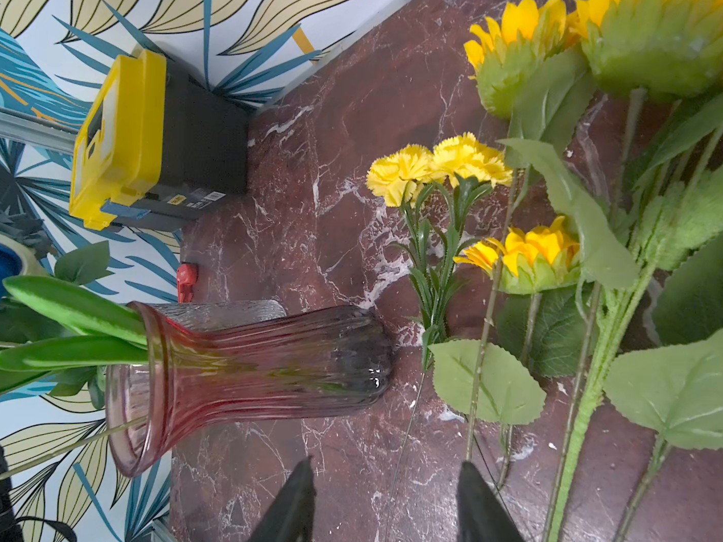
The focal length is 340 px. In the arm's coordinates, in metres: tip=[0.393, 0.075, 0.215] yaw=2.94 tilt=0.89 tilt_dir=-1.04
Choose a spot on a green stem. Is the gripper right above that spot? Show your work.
Green stem: pixel (660, 450)
Where the gripper would land: (561, 394)
Offset right in the image: about 0.056 m
Offset up in the image: about -0.023 m
Image right, in the arm's axes = (cos(yaw), sin(yaw)) = (cos(2.94), sin(2.94)) = (-0.980, 0.200)
Image up, in the arm's axes = (-sin(yaw), cos(yaw)) = (-0.200, -0.980)
Move = offset right * image right + offset up * image up = 0.056 * (-0.980, 0.200) + (-0.023) * (-0.200, -0.980) = (-0.050, 0.034) m
New position = tip + move = (0.393, 0.075) + (-0.050, 0.034) = (0.343, 0.109) m
Length of the move = sqrt((-0.050)^2 + 0.034^2) = 0.060 m
Lined up (within 0.02 m)? 0.060 >= 0.02, so no
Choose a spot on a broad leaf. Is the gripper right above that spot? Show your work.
Broad leaf: pixel (606, 259)
Where the gripper would land: (561, 394)
Offset right in the image: about 0.042 m
Offset up in the image: about 0.078 m
Image right, in the arm's axes = (cos(yaw), sin(yaw)) = (cos(2.94), sin(2.94)) = (-0.980, 0.200)
Image up, in the arm's axes = (-sin(yaw), cos(yaw)) = (-0.200, -0.980)
Move = offset right * image right + offset up * image up = 0.042 * (-0.980, 0.200) + 0.078 * (-0.200, -0.980) = (-0.057, -0.068) m
New position = tip + move = (0.393, 0.075) + (-0.057, -0.068) = (0.336, 0.007) m
Length of the move = sqrt((-0.057)^2 + (-0.068)^2) = 0.089 m
Lined up (within 0.02 m)? 0.089 >= 0.02, so no
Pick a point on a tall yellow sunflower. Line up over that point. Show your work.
Tall yellow sunflower: pixel (671, 38)
Where the gripper would land: (561, 394)
Offset right in the image: about 0.077 m
Offset up in the image: about 0.171 m
Image right, in the arm's axes = (cos(yaw), sin(yaw)) = (cos(2.94), sin(2.94)) = (-0.980, 0.200)
Image up, in the arm's axes = (-sin(yaw), cos(yaw)) = (-0.200, -0.980)
Move = offset right * image right + offset up * image up = 0.077 * (-0.980, 0.200) + 0.171 * (-0.200, -0.980) = (-0.110, -0.152) m
New position = tip + move = (0.393, 0.075) + (-0.110, -0.152) = (0.283, -0.077) m
Length of the move = sqrt((-0.110)^2 + (-0.152)^2) = 0.188 m
Already lined up (within 0.02 m)? 0.188 >= 0.02, so no
